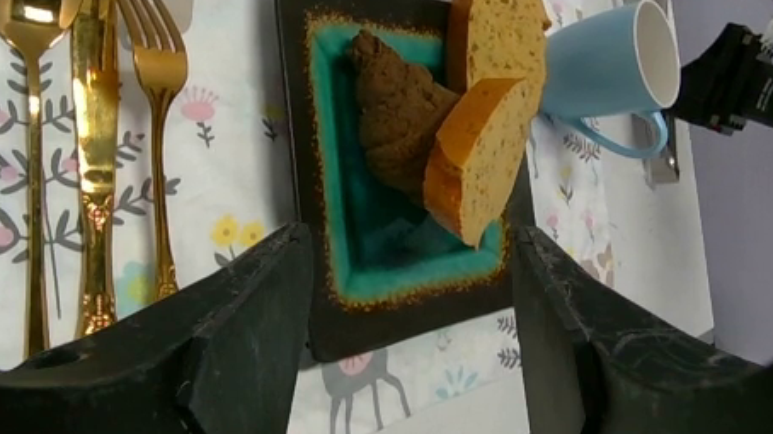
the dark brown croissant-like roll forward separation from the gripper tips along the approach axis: 17.9 centimeters.
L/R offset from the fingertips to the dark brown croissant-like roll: Left by 1.6 centimeters.
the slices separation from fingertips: 19.6 centimeters.
